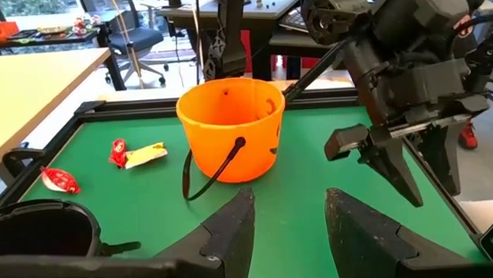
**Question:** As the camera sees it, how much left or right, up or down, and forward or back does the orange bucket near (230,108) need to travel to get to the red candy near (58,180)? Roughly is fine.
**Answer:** Left by 305 mm, down by 136 mm, back by 59 mm

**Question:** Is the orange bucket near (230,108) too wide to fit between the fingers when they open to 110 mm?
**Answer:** Yep

